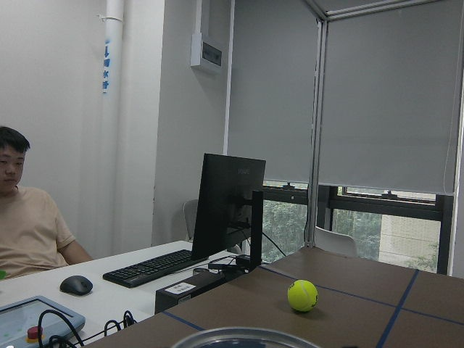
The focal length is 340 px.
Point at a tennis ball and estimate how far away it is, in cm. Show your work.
Position in the image: (301, 293)
Edges: (302, 280), (302, 311)
Apparent size = 311 - 280 = 31 px
Actual size ≈ 6.6 cm
Distance from the camera = focal length · actual size / apparent size = 340 · 6.6 / 31 = 72.4 cm
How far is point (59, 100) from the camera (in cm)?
217.4
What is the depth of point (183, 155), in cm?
242.1
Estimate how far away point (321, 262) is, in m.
1.138
